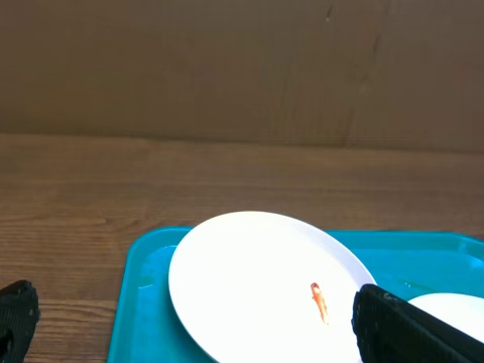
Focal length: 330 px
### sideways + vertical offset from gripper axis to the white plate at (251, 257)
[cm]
Right 5.7 cm, down 14.4 cm

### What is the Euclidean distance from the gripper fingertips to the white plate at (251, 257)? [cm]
About 25.0 cm

